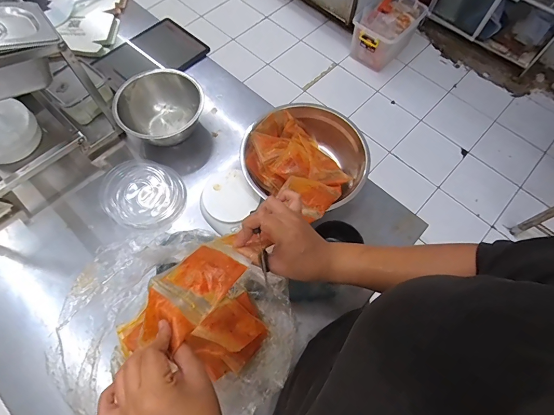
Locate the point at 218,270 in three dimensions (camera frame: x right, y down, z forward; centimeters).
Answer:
(-6.9, 7.3, 38.0)

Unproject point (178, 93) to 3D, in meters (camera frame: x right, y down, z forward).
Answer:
(-0.205, -0.238, 0.672)

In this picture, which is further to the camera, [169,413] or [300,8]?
[300,8]

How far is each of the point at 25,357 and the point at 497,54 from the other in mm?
2437

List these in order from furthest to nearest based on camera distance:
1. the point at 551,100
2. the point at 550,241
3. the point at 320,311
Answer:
1. the point at 551,100
2. the point at 320,311
3. the point at 550,241

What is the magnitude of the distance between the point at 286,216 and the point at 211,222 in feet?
0.869

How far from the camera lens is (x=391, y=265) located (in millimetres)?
389

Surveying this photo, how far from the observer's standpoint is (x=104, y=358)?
46.3 cm

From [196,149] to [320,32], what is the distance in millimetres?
1833

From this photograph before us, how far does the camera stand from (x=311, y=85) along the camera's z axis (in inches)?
74.34

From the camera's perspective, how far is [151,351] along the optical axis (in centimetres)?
29.4

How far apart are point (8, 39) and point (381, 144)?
154.7cm

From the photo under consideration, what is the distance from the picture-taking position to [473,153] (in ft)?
5.463

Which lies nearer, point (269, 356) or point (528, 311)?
point (528, 311)

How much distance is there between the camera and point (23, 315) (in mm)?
553

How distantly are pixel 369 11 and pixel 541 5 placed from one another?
2.846 ft

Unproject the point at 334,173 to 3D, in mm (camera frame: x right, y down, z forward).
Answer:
(108, -64, 609)

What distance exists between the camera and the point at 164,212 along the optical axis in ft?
2.054

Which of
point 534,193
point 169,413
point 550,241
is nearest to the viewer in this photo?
point 169,413

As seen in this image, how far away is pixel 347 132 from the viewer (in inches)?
25.21

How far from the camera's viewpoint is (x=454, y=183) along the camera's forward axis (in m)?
1.592

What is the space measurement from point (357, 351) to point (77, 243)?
0.555 meters

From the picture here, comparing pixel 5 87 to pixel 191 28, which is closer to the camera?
pixel 5 87
